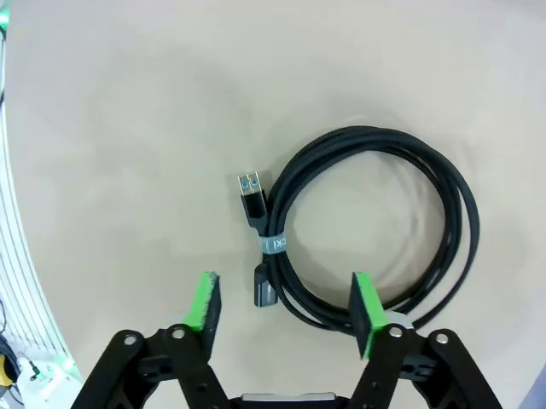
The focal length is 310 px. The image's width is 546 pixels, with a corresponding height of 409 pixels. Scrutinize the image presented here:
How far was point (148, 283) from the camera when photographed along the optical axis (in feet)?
0.756

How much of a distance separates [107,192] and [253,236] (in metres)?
0.116

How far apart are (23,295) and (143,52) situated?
0.542 m

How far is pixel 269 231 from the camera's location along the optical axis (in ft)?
0.626

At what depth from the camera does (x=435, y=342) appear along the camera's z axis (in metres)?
0.090

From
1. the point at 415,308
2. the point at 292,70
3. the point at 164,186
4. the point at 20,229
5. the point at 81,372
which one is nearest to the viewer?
the point at 292,70

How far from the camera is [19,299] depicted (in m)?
0.441

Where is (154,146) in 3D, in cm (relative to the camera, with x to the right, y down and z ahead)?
(-8.2, -4.6, 19.7)

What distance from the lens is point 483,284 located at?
21.9 centimetres

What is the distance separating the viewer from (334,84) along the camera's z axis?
180 millimetres

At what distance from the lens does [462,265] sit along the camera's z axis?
21.4cm

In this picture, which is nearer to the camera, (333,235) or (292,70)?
(292,70)

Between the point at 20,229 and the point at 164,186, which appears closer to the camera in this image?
the point at 164,186

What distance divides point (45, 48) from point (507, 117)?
0.365 m

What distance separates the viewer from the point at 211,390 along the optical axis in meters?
0.074

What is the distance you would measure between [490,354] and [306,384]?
7.80 inches

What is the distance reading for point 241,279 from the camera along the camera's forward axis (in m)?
0.225

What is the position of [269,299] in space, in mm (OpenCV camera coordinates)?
(-4, 62, 215)

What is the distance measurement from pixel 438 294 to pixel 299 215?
0.136 m

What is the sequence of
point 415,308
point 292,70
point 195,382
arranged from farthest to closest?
point 415,308, point 292,70, point 195,382

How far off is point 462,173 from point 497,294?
0.414 feet

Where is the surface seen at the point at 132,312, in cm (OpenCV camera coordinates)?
(-12.4, 8.7, 24.1)
